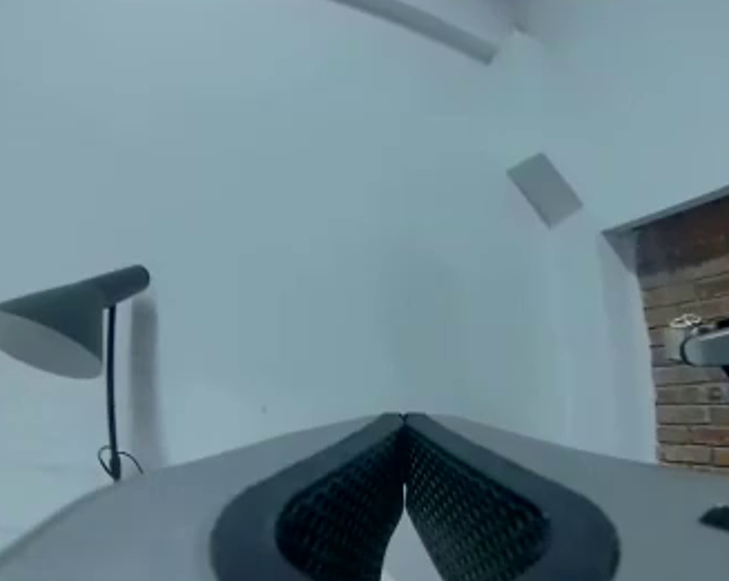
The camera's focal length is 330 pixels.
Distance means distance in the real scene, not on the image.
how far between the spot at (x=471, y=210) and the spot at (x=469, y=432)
Roughly 84.4 cm in a straight line.
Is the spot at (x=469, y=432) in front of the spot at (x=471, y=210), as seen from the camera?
yes
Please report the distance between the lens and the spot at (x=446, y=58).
Its depth is about 94.4 cm.
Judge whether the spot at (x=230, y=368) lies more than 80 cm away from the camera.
no
